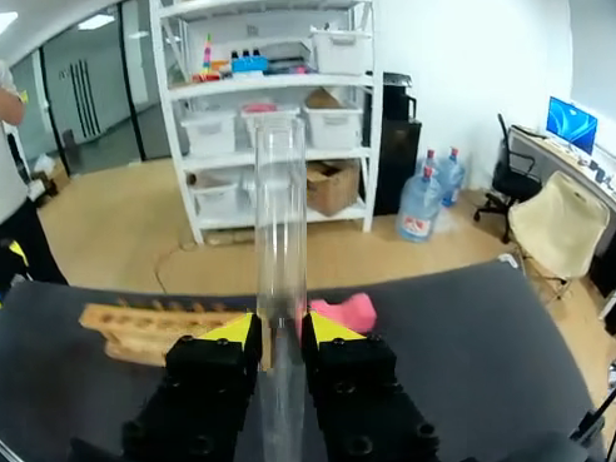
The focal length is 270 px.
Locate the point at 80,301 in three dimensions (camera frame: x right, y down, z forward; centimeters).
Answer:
(-42.6, 14.2, 35.1)

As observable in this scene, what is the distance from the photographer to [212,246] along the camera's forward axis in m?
1.69

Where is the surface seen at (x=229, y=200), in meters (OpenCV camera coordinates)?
(-0.473, -0.181, 1.552)

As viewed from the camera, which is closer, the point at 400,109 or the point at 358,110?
the point at 358,110

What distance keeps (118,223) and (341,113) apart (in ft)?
6.60

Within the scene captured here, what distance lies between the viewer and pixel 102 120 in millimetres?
2539

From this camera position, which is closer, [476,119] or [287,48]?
[287,48]

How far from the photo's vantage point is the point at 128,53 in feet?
6.89

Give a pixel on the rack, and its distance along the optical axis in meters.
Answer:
(158, 326), 0.252 meters

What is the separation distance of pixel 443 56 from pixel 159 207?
269.8 centimetres

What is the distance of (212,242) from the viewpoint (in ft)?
5.51

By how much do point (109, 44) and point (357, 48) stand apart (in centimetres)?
317.2

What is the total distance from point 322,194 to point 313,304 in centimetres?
125.7

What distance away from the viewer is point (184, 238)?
5.714ft

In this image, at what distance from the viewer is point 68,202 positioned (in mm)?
2214

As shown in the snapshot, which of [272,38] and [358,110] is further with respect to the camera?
[272,38]

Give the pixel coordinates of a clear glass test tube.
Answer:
(279, 215)

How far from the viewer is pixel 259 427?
9.38 inches

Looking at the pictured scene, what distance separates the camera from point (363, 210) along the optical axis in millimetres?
1709
